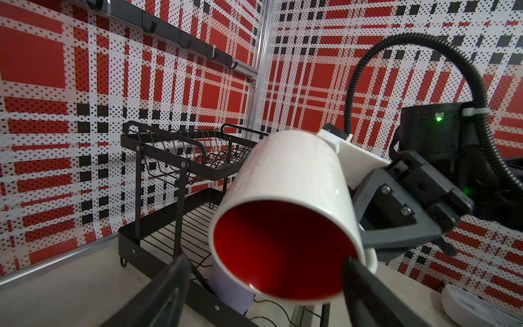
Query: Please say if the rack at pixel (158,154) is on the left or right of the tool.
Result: left
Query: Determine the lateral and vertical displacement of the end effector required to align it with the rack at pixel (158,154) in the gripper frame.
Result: 6.6 inches left / 1.3 inches down
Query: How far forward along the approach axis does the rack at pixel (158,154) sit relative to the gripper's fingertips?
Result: 7.9 inches
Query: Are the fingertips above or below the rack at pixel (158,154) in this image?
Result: below
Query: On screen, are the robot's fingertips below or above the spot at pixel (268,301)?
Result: above
